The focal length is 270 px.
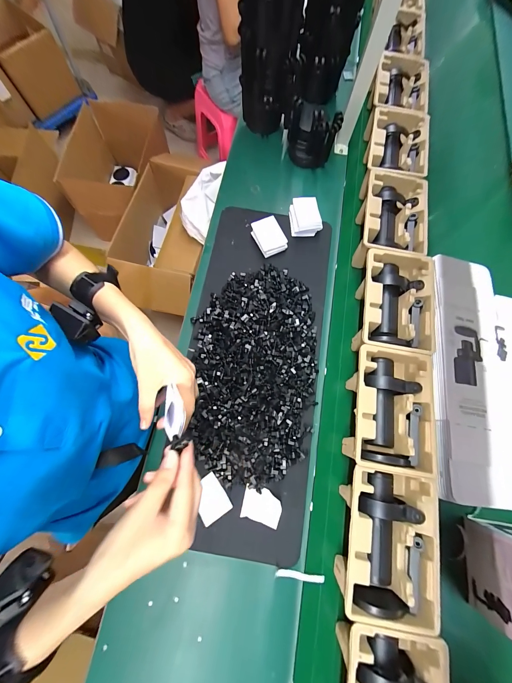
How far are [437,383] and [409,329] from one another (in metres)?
0.119

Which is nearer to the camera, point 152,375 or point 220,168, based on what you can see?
point 152,375

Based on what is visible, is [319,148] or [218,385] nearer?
[218,385]

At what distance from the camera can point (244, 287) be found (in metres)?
0.635

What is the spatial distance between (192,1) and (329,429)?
159.1cm

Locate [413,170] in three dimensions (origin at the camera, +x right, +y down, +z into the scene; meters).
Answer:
(0.397, -0.432, 0.681)

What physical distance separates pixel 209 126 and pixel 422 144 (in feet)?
3.778

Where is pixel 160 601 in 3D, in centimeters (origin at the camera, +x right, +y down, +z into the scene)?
(-17.6, 48.1, 49.8)

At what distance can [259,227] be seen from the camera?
2.261ft

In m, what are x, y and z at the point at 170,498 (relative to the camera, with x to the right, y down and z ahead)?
(-0.080, 0.146, 0.251)

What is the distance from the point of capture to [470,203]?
3.664ft

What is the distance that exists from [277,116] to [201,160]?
876 mm

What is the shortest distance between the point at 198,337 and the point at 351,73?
3.485 feet

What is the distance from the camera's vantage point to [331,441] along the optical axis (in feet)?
2.121

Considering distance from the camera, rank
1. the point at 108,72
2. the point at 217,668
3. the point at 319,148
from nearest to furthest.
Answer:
the point at 217,668, the point at 319,148, the point at 108,72

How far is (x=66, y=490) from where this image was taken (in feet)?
0.929

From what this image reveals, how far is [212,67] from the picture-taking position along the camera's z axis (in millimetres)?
1146

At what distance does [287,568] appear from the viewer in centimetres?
51.3

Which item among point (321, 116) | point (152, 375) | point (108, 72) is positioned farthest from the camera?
point (108, 72)

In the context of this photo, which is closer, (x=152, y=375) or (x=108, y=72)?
(x=152, y=375)

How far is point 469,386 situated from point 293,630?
21.75 inches

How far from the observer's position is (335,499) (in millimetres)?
594

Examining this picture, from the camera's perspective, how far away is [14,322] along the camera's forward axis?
221mm
